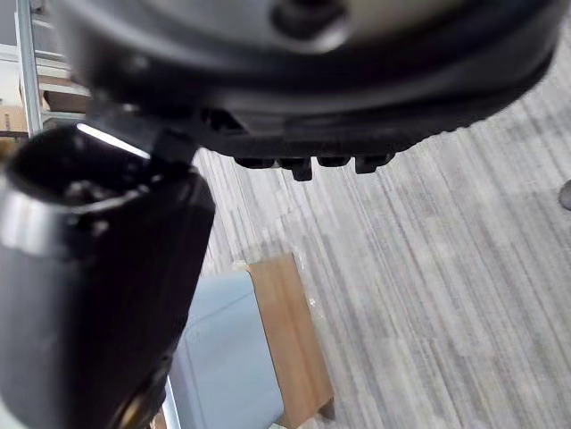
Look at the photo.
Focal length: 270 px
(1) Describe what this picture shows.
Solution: Black robot parts fill the top and left of a close-up view, with a pale grey streaked floor, a light blue and brown box-like object and part of a metal shelf behind them.
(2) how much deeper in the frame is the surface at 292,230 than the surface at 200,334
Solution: approx. 33.4 centimeters
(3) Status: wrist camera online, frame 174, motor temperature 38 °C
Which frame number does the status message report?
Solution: Frame 174
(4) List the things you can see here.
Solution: Black robot parts, a grey streaked floor, a light blue and brown box-like object, and a metal shelf with cardboard on it.
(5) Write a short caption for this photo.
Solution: Black robot hardware above a grey floor
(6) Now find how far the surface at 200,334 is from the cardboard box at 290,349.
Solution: approx. 37.8 centimeters
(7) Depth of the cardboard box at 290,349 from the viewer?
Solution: approx. 101.5 centimeters
